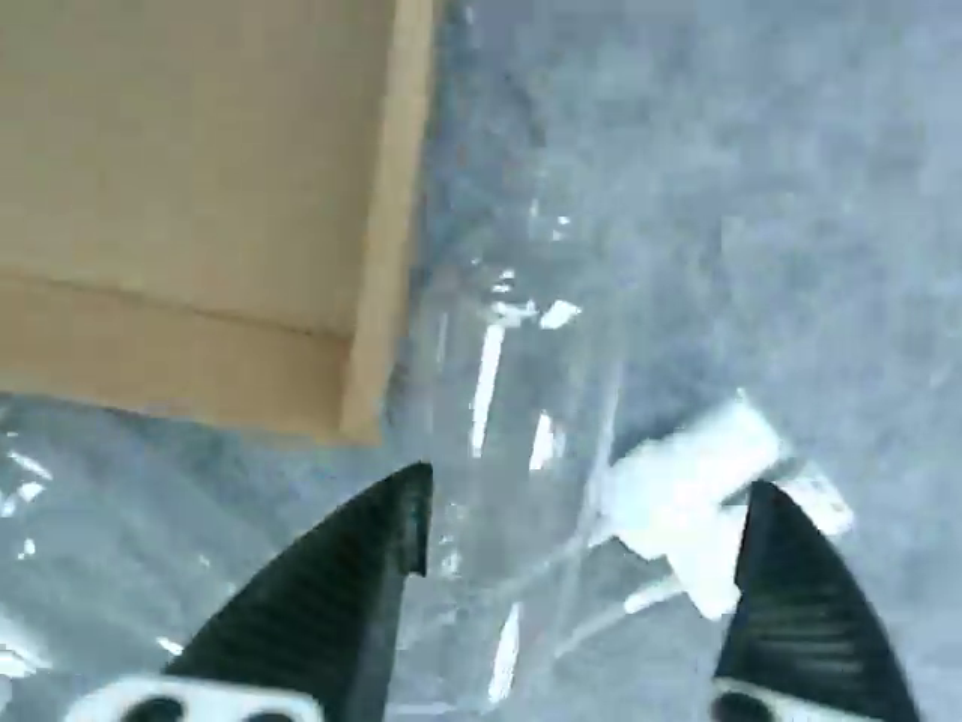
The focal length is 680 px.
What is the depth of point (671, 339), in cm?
15.2
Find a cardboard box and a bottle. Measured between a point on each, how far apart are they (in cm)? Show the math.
Cardboard box: pixel (212, 157), depth ≈ 14.0 cm
Bottle: pixel (513, 357), depth ≈ 15.6 cm
Difference across the image ≈ 7.5 cm
Depth difference = 15.6 - 14.0 = 1.6 cm
Distance = sqrt(difference across the image^2 + depth difference^2) = sqrt(7.5^2 + 1.6^2) = 7.7 cm
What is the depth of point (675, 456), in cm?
15.5
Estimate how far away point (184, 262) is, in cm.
14.9
